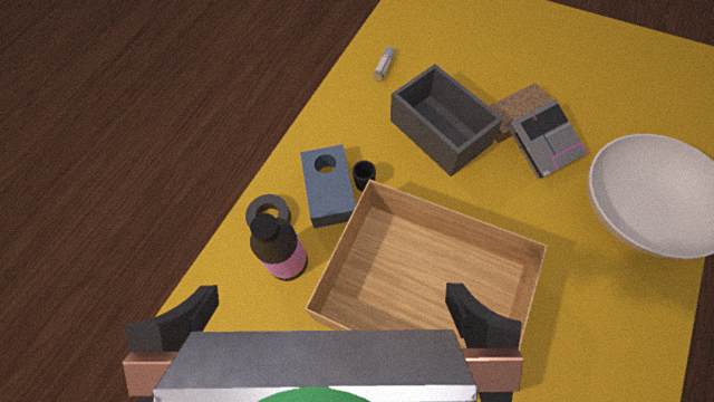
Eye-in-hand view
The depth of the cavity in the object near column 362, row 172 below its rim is 0.036 m.
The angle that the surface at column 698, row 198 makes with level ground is 43°.
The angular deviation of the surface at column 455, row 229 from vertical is 0°.
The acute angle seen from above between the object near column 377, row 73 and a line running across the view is 68°.
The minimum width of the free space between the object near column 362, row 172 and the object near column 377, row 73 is 0.180 m.
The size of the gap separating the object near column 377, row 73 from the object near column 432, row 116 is 0.068 m.
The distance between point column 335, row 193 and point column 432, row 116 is 0.213 m.
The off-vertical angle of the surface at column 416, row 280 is 90°.
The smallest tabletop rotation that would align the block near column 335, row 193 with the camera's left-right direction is 79°.
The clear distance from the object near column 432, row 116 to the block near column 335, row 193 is 0.097 m.
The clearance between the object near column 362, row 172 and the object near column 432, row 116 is 0.087 m.
